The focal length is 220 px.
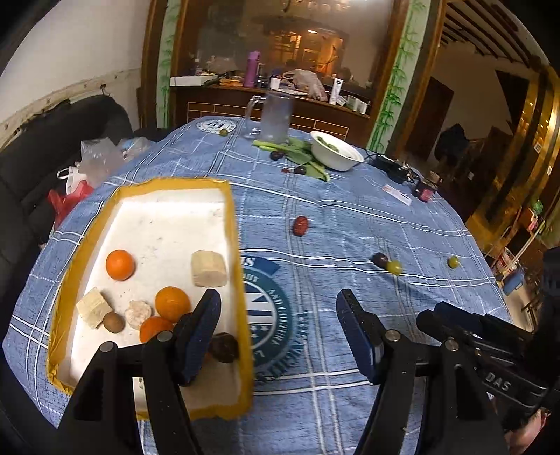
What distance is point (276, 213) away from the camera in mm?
329

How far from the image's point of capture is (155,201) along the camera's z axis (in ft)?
0.944

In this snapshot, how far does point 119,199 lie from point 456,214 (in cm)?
79.7

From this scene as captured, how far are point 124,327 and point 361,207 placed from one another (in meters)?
0.421

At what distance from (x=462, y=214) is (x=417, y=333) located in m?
3.009

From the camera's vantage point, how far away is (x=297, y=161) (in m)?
0.485

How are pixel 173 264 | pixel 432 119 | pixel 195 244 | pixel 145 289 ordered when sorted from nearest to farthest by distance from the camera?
1. pixel 145 289
2. pixel 173 264
3. pixel 195 244
4. pixel 432 119

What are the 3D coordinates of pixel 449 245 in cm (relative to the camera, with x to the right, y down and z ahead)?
(39.2, 2.3, 38.2)

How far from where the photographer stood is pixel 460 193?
2.288 metres

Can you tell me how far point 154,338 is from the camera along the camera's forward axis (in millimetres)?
71

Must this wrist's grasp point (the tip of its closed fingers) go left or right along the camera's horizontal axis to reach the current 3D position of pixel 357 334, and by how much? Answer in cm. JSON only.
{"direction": "right", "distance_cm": 3.2}

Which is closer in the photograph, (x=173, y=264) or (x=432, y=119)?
(x=173, y=264)

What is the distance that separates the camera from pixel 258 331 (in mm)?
196

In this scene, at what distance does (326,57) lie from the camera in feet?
3.063

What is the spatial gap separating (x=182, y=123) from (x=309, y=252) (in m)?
1.293

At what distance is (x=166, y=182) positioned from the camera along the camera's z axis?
0.919ft

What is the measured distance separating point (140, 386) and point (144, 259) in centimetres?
15.1

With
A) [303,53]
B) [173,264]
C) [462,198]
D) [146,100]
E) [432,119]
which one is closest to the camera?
[173,264]

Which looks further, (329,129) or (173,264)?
(329,129)

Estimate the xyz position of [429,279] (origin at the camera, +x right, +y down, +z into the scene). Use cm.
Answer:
(25.3, 7.3, 29.1)

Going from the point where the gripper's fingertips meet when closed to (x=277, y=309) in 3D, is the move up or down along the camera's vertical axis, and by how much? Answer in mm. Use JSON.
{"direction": "down", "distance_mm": 43}

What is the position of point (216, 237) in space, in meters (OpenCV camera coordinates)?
(-0.082, 0.002, 0.275)

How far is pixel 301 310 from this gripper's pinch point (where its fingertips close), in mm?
104

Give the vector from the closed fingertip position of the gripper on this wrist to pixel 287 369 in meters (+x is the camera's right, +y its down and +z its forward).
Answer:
(0.008, 0.089, 0.041)

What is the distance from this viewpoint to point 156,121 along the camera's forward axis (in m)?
1.243

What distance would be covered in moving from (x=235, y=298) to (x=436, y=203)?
62.0cm

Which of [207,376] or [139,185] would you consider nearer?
[207,376]
